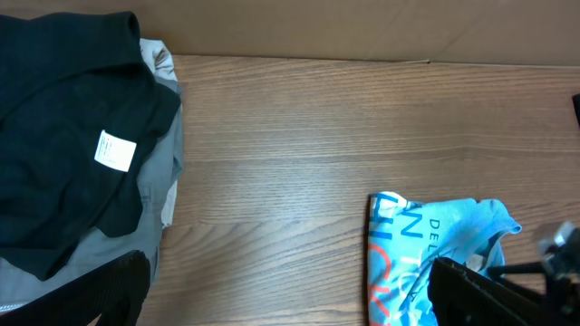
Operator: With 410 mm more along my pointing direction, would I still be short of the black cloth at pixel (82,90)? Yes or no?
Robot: no
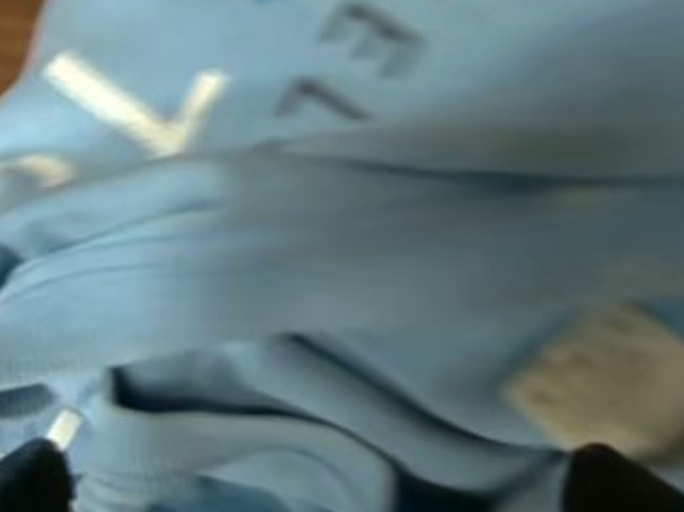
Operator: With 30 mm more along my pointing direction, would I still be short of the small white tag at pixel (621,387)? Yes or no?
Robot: no
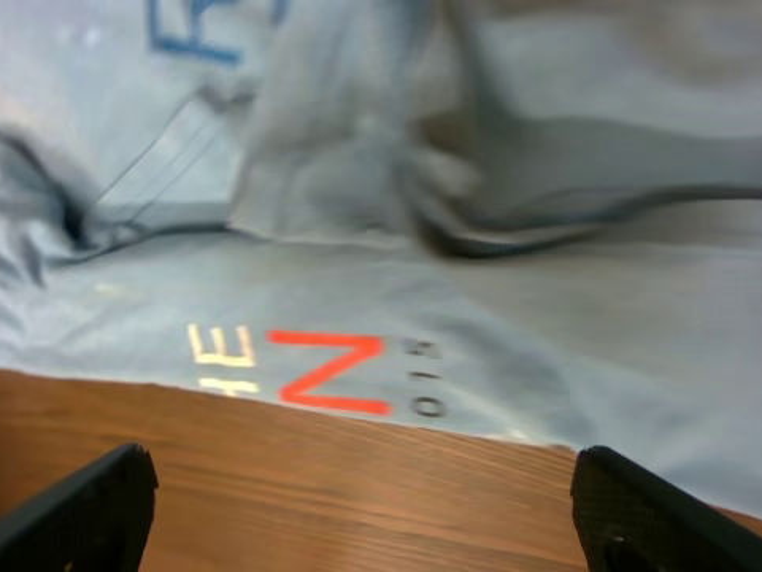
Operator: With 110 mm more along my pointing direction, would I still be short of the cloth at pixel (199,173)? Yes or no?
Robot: yes
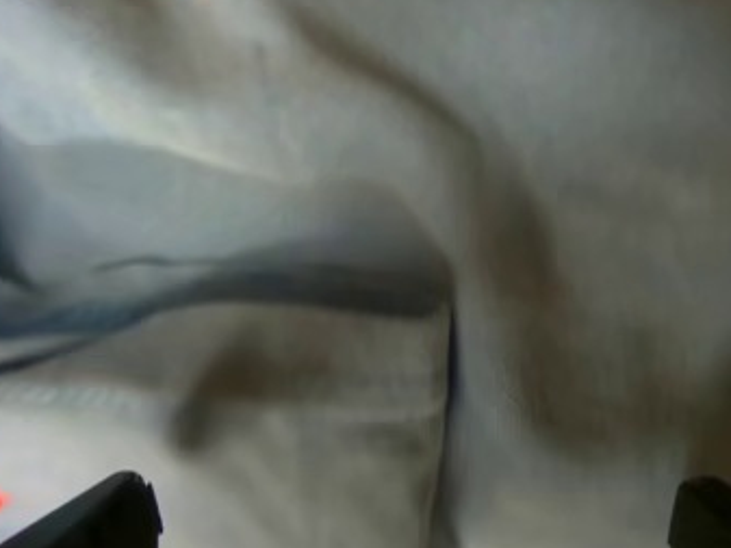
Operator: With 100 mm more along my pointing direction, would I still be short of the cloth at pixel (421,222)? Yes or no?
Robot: no
